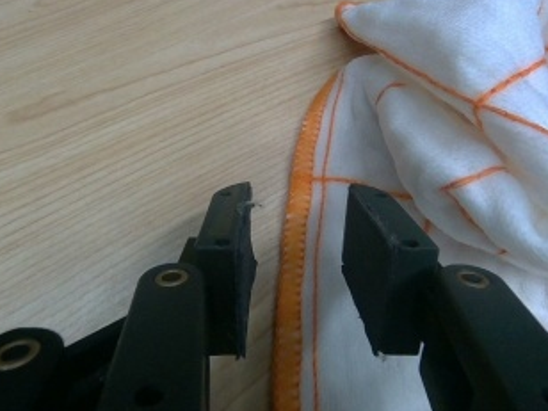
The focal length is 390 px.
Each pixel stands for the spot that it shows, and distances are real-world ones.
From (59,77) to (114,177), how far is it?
0.171ft

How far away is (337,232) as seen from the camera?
0.358 ft

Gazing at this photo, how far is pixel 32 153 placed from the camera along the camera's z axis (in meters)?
0.128

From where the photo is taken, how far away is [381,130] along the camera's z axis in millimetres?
135

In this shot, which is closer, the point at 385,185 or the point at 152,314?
the point at 152,314

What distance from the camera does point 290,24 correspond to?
168 millimetres

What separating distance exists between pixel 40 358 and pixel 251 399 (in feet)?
0.196

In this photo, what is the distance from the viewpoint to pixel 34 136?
5.16 inches

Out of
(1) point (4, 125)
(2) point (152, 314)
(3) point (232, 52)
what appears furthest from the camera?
(3) point (232, 52)

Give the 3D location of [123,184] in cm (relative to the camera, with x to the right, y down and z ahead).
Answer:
(-4.9, -0.7, 12.5)

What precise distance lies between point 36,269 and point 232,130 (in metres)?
0.076

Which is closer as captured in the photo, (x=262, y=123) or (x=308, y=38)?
(x=262, y=123)

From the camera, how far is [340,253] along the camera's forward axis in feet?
0.338

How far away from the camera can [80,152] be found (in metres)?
0.130

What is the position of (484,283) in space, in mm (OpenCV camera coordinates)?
(37, 14, 69)

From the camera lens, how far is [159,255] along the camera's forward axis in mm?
115

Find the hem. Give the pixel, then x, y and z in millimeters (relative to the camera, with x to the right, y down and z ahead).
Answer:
(290,258), at (5, 15, 112)

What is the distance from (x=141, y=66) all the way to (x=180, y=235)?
7.5 cm
